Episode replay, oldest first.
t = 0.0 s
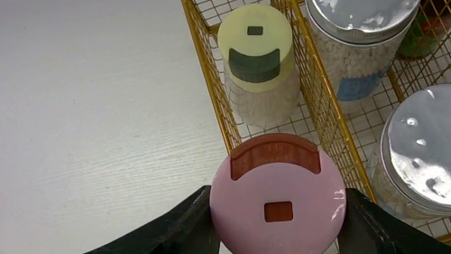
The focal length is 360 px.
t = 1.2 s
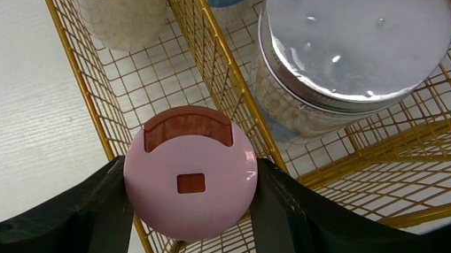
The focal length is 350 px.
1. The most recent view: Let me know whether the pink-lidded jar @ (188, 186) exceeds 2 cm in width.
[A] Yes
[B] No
[A] Yes
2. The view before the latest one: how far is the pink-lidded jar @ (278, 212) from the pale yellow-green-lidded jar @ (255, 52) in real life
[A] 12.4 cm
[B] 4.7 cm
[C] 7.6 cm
[A] 12.4 cm
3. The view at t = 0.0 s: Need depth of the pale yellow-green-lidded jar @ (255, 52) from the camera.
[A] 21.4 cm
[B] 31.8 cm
[A] 21.4 cm
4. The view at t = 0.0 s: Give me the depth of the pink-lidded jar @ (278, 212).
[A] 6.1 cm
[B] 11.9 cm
[B] 11.9 cm
